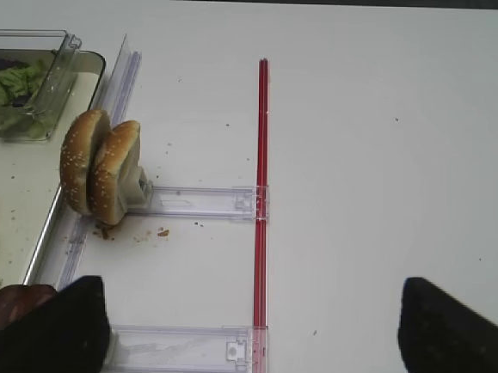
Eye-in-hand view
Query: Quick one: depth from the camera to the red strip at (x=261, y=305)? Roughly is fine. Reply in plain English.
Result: 35 centimeters, roughly.
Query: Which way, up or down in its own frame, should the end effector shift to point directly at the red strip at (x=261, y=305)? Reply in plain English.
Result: It's down.
